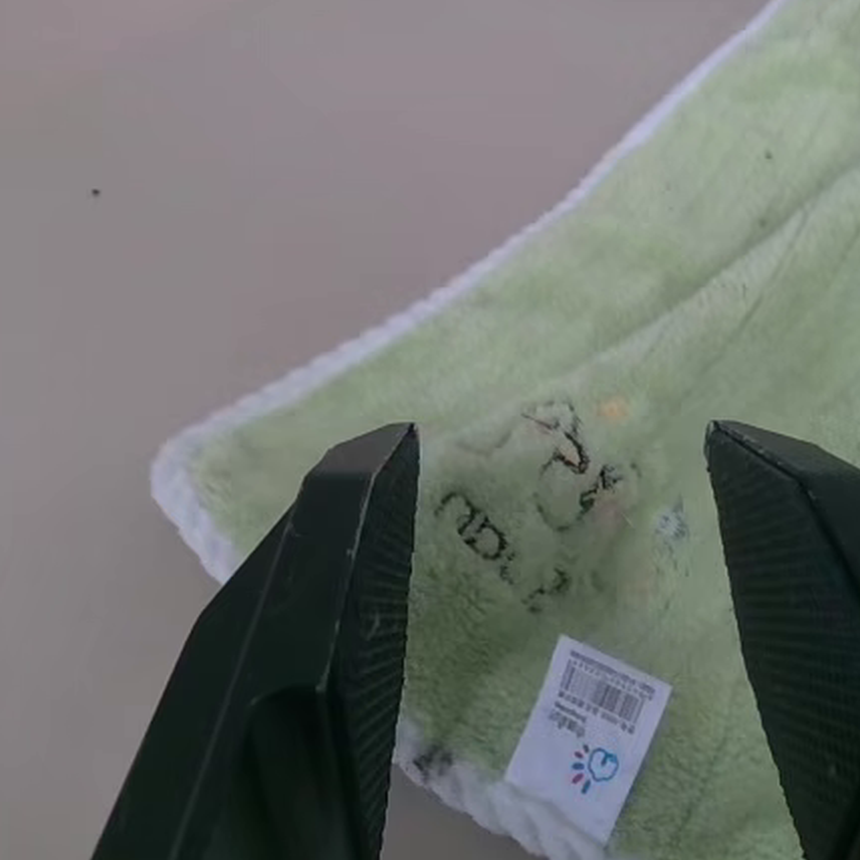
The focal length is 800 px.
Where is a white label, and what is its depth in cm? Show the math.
Location: (591, 716)
Edge pixels: (554, 806), (618, 661)
Size in pixels = √((618 - 554)² + (806 - 661)²) = 158 px
Actual size ≈ 2.6 cm
Distance from the camera = focal length · actual size / size in pixels = 800 · 2.6 / 158 = 13.2 cm
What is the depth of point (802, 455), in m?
0.09
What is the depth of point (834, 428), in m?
0.20
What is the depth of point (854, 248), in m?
0.23
